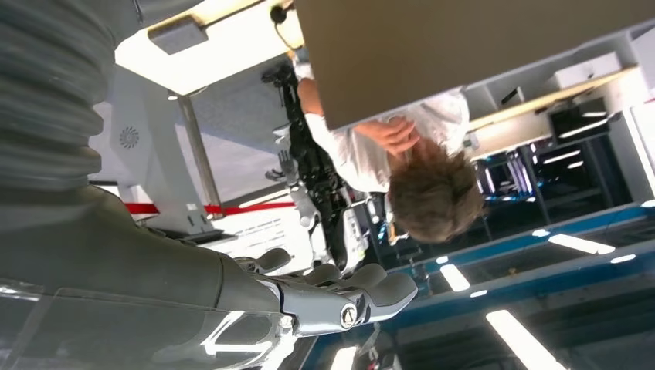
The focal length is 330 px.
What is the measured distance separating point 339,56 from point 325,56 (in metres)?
0.01

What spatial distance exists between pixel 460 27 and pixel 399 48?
5.7 centimetres

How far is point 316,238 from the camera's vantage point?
191.5 centimetres

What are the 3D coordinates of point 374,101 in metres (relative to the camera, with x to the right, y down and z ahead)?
(0.044, -0.080, 0.302)

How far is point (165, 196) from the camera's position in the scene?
1.30 meters

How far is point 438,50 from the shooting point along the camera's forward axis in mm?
299

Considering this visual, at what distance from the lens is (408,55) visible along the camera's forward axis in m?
0.31

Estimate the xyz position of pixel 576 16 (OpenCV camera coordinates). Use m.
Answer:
(0.207, -0.144, 0.273)

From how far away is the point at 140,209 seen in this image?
1325 mm

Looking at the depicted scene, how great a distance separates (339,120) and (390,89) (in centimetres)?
5.4

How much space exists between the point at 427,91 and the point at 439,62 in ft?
0.10

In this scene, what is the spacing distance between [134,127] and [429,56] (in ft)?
4.58

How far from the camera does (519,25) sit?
285 mm

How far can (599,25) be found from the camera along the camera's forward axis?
0.871 ft

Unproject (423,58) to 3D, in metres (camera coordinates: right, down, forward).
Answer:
(0.089, -0.119, 0.301)

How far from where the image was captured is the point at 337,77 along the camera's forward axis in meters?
0.32

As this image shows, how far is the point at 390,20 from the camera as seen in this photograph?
12.76 inches

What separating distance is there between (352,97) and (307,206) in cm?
164.2
